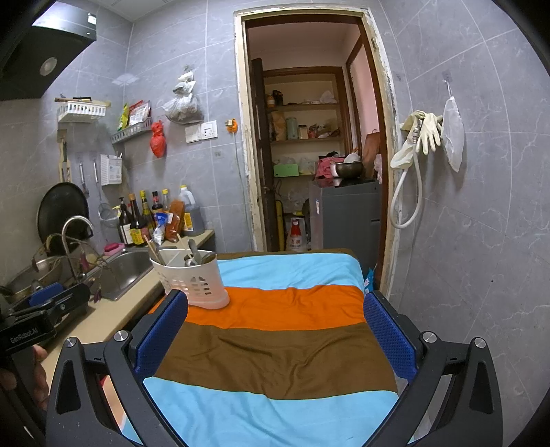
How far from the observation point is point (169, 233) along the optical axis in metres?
0.926

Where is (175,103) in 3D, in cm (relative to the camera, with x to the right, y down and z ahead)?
(-46.1, -59.5, 79.2)

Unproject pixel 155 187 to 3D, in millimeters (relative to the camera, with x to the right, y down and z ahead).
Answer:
(-648, -232, 1023)

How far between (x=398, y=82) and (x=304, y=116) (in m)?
1.447

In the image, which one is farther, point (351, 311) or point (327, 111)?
point (327, 111)

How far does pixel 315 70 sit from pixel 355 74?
19.50 inches

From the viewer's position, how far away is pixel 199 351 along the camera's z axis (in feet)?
1.073

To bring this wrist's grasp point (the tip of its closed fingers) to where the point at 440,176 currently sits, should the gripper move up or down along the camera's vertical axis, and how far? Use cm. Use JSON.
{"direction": "up", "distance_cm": 25.5}

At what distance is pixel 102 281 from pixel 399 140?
1.362 metres

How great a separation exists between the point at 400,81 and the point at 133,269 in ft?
5.317

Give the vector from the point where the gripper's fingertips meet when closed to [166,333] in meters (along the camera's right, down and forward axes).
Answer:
(-0.051, 0.012, -0.048)

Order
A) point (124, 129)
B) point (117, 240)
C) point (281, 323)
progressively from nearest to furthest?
point (281, 323) < point (124, 129) < point (117, 240)

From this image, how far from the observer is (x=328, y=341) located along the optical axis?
0.326 meters

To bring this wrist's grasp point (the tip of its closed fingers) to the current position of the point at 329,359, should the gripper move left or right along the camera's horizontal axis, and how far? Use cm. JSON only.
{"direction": "right", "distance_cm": 9.1}

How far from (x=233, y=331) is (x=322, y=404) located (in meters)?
0.227

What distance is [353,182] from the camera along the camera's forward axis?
4.406 feet

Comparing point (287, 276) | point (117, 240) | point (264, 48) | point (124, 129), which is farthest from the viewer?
point (264, 48)

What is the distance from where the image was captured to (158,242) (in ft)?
2.967

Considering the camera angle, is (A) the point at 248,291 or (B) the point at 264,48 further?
(B) the point at 264,48

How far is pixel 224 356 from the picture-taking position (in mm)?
317

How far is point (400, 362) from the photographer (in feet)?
0.209

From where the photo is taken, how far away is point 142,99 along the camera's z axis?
0.864m

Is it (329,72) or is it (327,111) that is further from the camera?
(327,111)

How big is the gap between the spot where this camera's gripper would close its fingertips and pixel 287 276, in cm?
44.7

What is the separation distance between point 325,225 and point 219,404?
4.092ft

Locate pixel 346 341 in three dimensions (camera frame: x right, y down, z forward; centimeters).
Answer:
(13.1, 19.8, 32.2)

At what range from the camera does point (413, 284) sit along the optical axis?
93.9 centimetres
